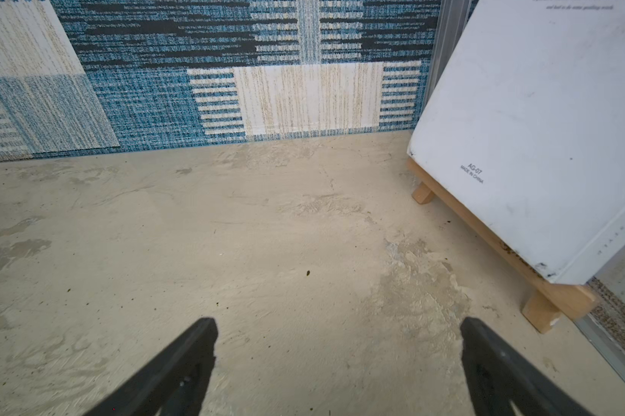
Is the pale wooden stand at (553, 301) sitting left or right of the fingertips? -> right
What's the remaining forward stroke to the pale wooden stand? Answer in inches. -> 2.5 inches
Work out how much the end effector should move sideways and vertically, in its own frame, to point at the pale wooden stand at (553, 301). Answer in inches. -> 5.8 inches to the right and 2.2 inches down
